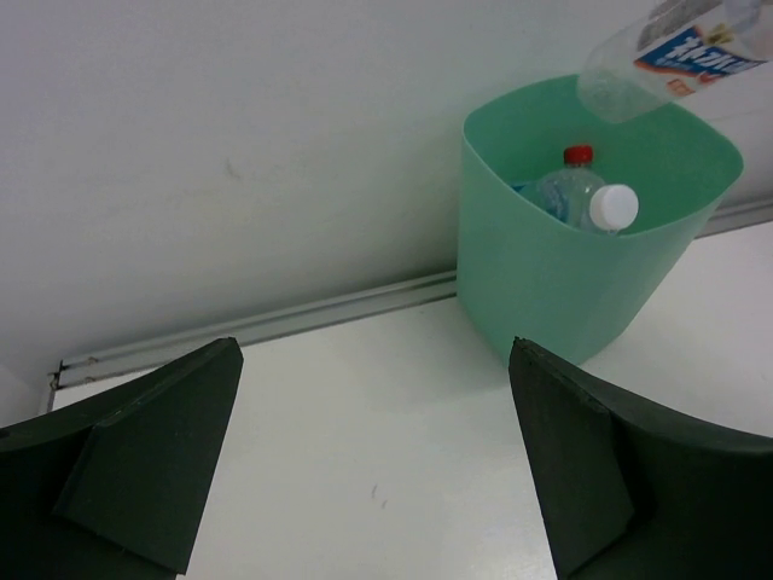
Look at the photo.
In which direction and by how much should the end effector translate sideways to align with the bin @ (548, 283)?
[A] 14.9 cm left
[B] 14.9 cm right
B
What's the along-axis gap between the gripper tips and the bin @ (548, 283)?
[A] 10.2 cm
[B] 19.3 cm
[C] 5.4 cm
B
